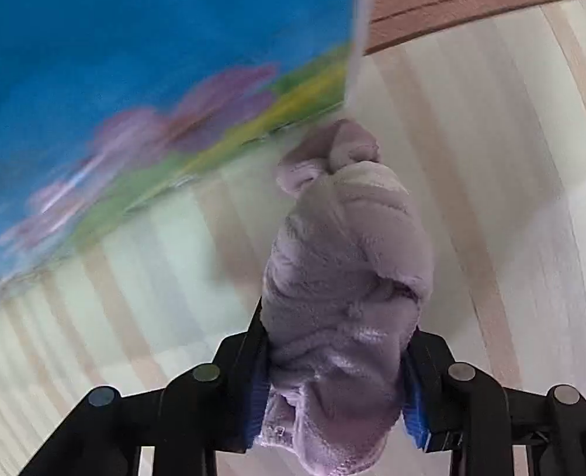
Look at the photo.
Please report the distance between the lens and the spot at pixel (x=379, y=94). Approx. 4.0 in.
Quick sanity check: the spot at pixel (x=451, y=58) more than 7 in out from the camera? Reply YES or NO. NO.
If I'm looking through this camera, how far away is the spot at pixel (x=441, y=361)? Approx. 3.3 in.
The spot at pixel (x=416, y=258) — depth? Approx. 3.4 in.
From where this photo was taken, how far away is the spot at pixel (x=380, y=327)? Approx. 3.4 in.
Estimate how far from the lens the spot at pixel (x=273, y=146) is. Approx. 4.4 in.
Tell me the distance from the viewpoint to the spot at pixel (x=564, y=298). Approx. 4.1 in.
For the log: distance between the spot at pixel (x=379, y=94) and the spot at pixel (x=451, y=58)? Approx. 1.1 in.
